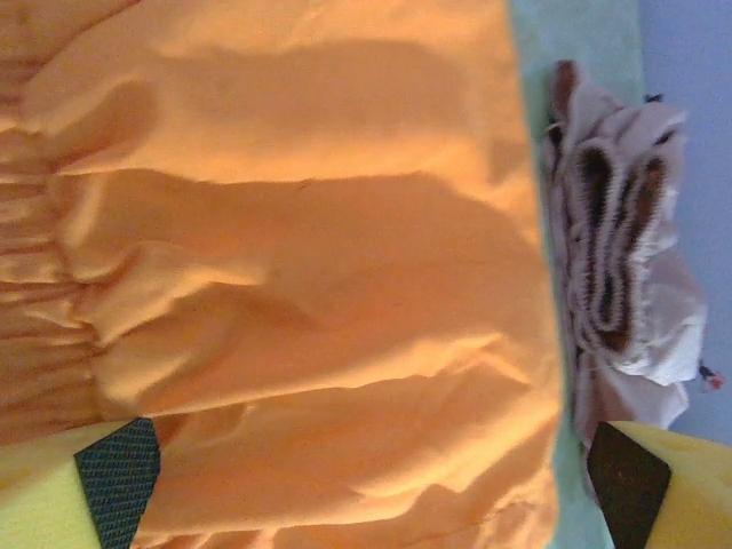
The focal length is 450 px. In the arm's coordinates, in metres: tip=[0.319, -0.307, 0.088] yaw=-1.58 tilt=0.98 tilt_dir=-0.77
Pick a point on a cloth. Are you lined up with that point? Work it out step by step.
Cloth: pixel (634, 308)
Going straight down, the gripper lands at: (281, 397)
Error right in the picture ~ 0.302 m
Error up in the picture ~ 0.039 m
Picture right, in the arm's axes = (cos(yaw), sin(yaw)) = (cos(-1.58), sin(-1.58)) = (-0.009, -1.000)
Picture up, in the arm's axes = (-sin(yaw), cos(yaw)) = (1.000, -0.009)
Move = error right * picture right + error up * picture up = 0.302 * (-0.009, -1.000) + 0.039 * (1.000, -0.009) = (0.036, -0.302) m
Target = tip + move = (0.319, -0.307) + (0.036, -0.302) = (0.355, -0.609) m
Length of the move = sqrt(0.036**2 + (-0.302)**2) = 0.304 m
Lined up (within 0.02 m)? 0.304 >= 0.02, so no
